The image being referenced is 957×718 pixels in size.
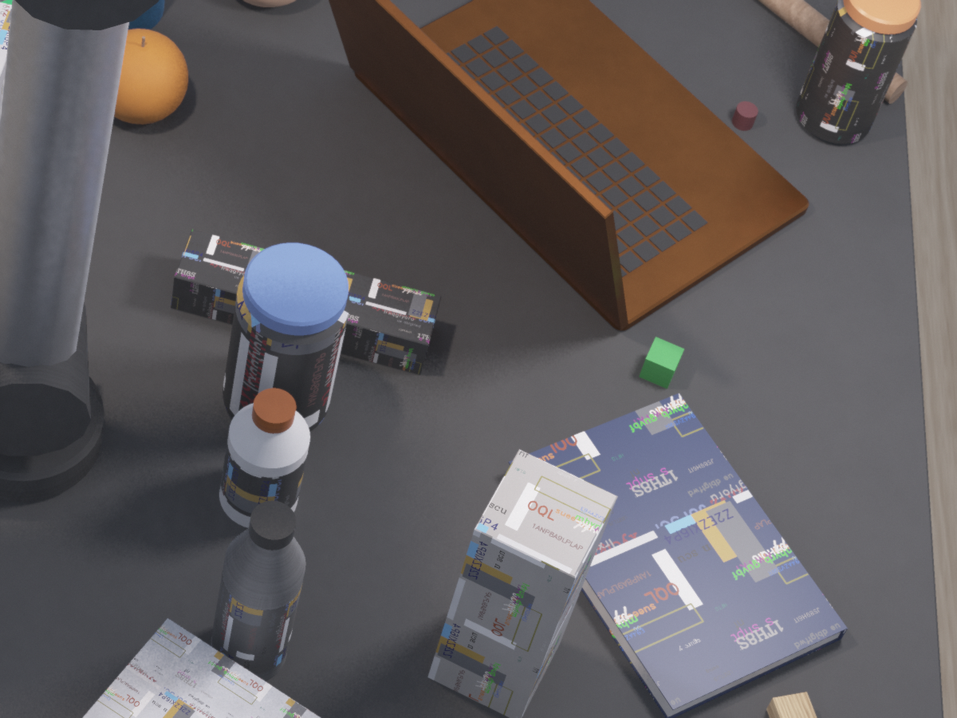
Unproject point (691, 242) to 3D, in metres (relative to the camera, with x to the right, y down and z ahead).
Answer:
(0.174, -0.095, 2.015)

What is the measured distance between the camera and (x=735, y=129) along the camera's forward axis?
211.6 centimetres

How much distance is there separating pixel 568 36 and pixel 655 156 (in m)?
0.15

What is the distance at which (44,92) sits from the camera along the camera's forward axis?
1.47 m

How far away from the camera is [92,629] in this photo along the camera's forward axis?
172.5cm

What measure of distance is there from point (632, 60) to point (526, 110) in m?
0.12

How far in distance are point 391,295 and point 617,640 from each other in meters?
0.32

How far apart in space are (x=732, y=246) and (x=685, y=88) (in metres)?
0.17

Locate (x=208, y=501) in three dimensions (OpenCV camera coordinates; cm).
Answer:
(-19.8, 10.4, 180.4)

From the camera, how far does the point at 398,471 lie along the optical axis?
1.85 metres

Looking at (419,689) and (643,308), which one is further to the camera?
(643,308)

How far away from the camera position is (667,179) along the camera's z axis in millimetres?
2053

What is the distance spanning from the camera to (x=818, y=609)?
1.82 m

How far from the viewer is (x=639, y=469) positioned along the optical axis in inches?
73.46

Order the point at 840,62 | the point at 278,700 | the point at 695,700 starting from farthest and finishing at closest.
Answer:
the point at 840,62, the point at 695,700, the point at 278,700

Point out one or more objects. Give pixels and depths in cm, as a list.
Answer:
- cap [745,116]: 210.4 cm
- laptop [592,125]: 207.4 cm

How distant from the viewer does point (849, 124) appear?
209.9cm

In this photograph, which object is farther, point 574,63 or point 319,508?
point 574,63
